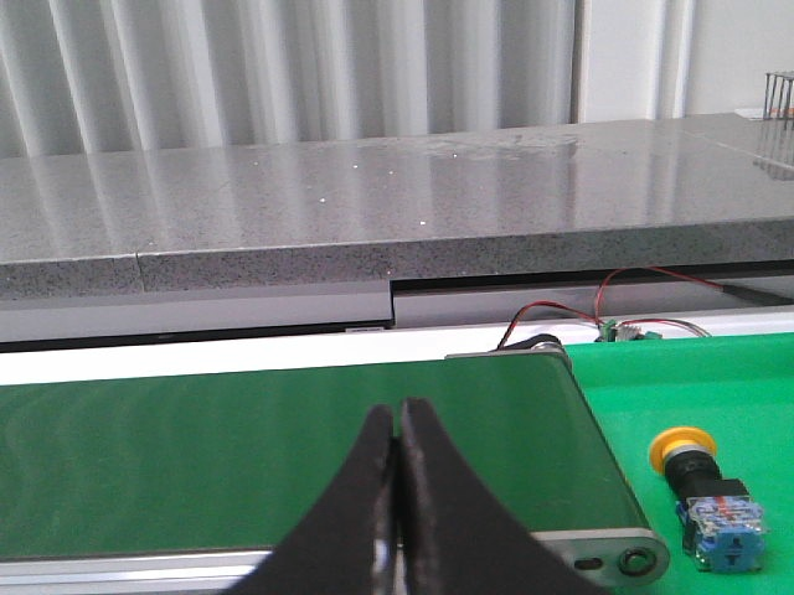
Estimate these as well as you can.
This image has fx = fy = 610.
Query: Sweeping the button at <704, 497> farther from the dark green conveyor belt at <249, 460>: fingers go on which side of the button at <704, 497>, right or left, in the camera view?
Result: left
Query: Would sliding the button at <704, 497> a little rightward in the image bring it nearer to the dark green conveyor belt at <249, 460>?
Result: no
